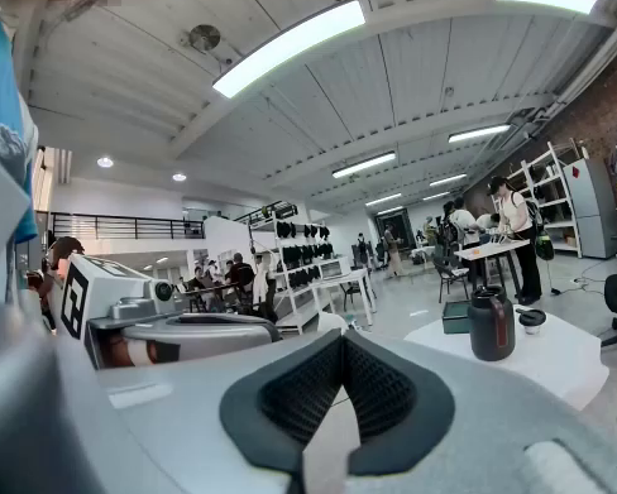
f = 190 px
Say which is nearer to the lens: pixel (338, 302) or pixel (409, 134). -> pixel (409, 134)
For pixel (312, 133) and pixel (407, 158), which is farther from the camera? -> pixel (407, 158)
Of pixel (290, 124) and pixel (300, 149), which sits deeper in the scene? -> pixel (300, 149)
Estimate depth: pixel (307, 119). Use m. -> 2.26
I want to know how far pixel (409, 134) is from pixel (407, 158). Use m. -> 1.41
